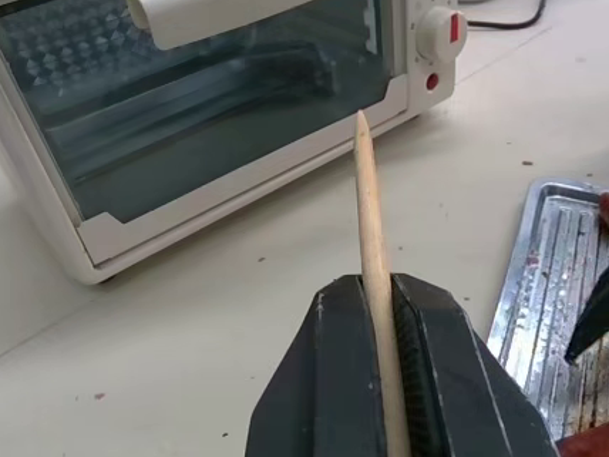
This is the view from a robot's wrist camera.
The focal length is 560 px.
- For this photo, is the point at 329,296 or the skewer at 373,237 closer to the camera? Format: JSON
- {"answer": "point at 329,296"}
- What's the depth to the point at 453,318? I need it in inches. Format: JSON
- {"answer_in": 3.0}
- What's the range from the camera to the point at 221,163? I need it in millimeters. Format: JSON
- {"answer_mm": 347}
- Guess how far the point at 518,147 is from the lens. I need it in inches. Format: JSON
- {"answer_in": 16.8}
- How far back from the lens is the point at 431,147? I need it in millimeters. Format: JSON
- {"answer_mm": 444}
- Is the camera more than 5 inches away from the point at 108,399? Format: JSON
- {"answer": true}
